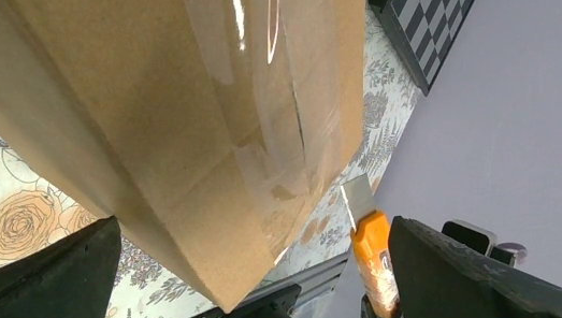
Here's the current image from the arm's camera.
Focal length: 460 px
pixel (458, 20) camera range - 67.3 centimeters
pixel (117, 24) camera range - 7.6 centimeters
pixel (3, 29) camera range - 7.0 centimeters
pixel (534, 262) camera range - 69.8 centimeters
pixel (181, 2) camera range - 8.5 centimeters
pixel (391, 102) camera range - 64.6 centimeters
